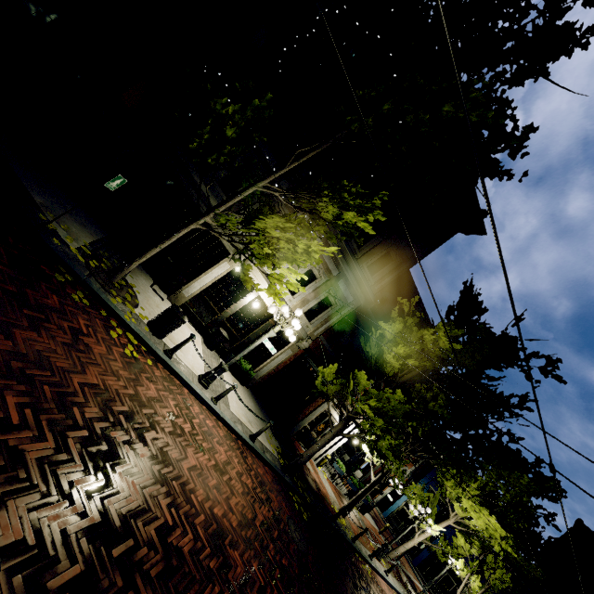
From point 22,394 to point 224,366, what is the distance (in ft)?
17.8

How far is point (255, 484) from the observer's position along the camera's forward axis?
313 inches

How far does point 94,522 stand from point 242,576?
309cm

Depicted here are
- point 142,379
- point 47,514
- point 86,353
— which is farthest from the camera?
point 142,379

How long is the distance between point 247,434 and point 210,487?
369 centimetres

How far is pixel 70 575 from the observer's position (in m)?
2.79

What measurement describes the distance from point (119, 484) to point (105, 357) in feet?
7.98

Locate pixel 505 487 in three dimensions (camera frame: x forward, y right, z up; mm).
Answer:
(15164, 10639, -9738)

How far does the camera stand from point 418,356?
34.3 ft

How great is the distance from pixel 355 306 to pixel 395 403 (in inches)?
200

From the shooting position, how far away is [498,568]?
23.4 m

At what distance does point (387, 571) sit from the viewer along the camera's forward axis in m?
14.6

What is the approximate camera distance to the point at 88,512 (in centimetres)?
334

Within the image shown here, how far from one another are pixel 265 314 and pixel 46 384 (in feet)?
30.8

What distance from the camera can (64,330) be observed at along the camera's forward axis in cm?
501

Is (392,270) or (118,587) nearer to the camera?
(118,587)

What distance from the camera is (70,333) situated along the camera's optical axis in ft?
16.7

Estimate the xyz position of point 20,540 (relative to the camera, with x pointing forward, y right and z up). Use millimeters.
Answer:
(2629, -2444, -2157)

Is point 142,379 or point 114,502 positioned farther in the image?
point 142,379

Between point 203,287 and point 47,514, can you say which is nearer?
point 47,514

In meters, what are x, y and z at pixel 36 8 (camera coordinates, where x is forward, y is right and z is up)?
(8.34, -7.31, 8.09)

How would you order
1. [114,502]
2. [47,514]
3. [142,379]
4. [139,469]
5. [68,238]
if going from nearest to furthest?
[47,514] → [114,502] → [139,469] → [142,379] → [68,238]

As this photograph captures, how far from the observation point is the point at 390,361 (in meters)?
10.6
